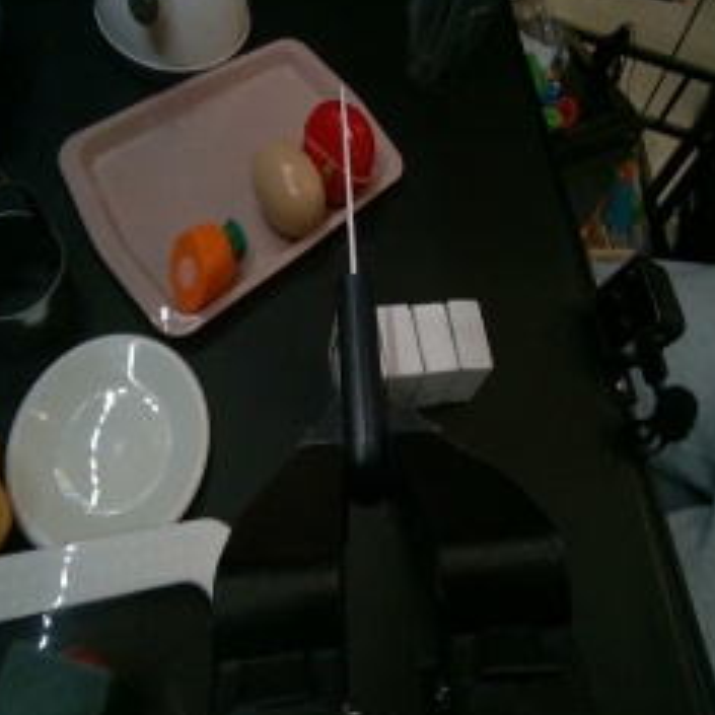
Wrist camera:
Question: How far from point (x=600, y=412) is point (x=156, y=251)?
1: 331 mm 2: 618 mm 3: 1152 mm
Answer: 1

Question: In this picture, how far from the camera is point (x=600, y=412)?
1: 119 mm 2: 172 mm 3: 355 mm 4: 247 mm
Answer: 3

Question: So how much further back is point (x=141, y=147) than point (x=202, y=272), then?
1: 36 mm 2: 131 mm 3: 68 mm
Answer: 3

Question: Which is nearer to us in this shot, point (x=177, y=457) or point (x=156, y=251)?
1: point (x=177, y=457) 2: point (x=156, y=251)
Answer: 1

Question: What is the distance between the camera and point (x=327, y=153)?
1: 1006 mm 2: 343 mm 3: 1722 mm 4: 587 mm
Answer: 2

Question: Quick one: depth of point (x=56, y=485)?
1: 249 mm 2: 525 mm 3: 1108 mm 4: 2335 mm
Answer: 1

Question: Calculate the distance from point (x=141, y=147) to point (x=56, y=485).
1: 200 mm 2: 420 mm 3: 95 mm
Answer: 1

